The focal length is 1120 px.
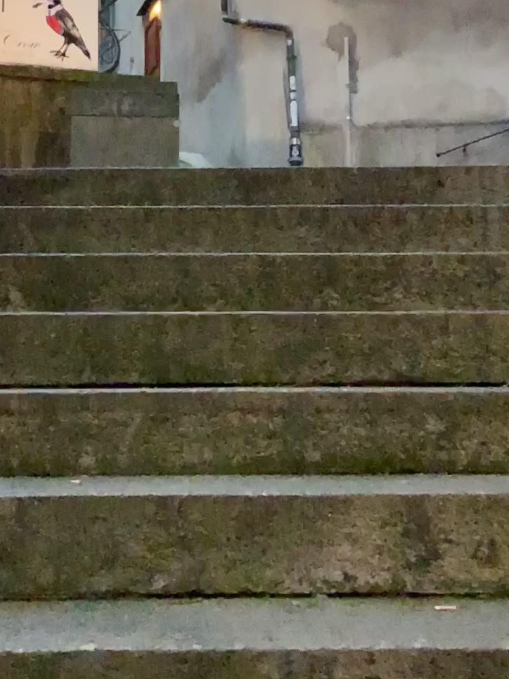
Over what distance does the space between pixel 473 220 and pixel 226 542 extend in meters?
1.62

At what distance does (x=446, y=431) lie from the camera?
2164mm

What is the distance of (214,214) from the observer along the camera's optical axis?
3327 mm

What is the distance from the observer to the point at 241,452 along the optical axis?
2.11m

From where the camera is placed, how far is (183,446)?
212 cm

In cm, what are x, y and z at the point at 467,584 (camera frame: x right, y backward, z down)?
(34, -184, 39)

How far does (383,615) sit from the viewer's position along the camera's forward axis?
66.5 inches

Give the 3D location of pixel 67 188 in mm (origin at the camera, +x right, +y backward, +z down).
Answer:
(-598, -3543, -482)

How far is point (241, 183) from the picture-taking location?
363 cm

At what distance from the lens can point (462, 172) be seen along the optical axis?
3.37 metres

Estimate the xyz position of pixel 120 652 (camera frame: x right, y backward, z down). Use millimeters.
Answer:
(-181, -1543, 420)

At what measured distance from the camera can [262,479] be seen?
6.56 ft

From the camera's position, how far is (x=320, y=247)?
3.07 m
